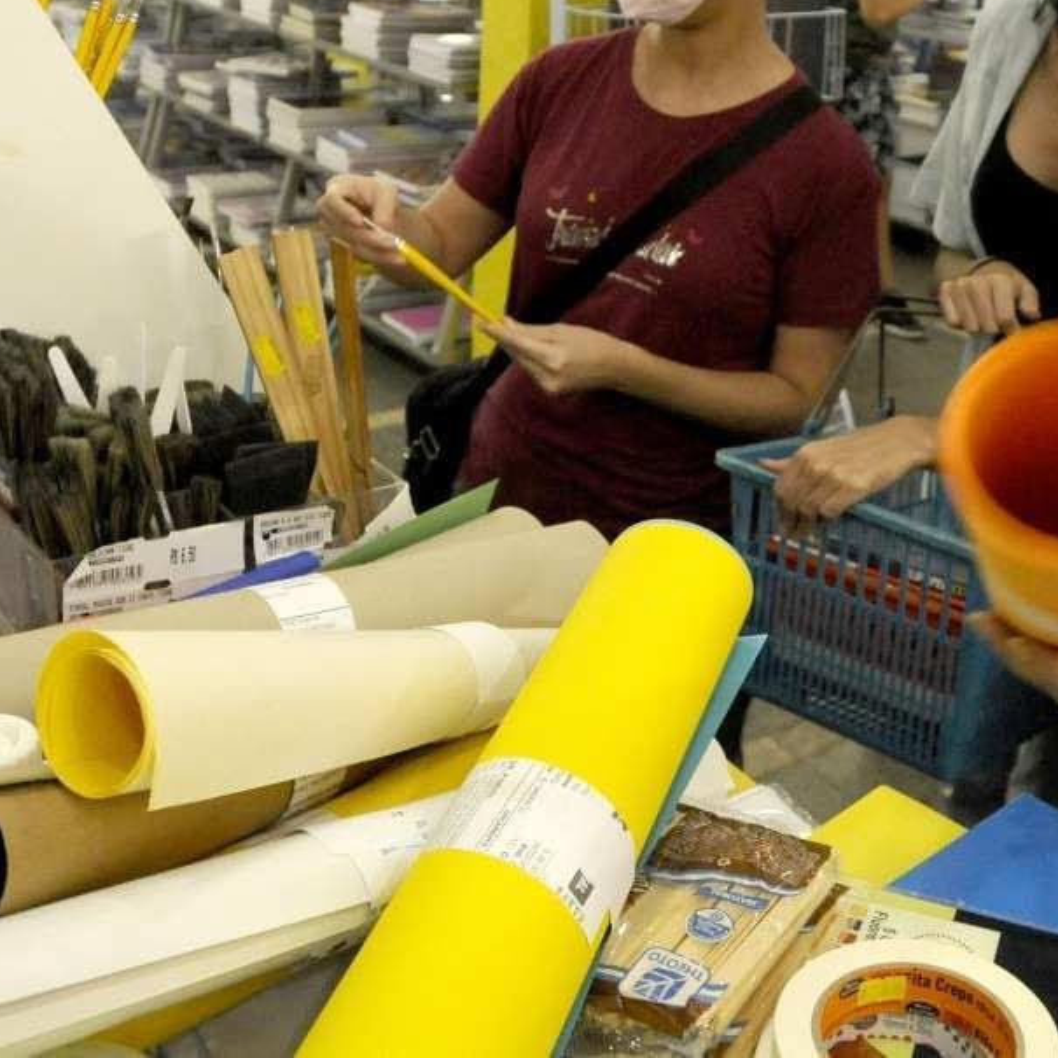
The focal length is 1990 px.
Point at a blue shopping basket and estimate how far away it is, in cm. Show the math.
Pixel: (878, 625)
Edges: (728, 452), (1004, 766)
Span in pixels = sqrt((1004 - 728)**2 + (766 - 452)**2) = 418 px
Actual span ~ 32.5 cm
Depth = focal length * actual span / span in pixels = 1990 * 32.5 / 418 = 154.7 cm
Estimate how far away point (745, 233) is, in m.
1.797
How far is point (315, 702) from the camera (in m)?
0.887
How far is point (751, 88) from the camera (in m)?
1.865
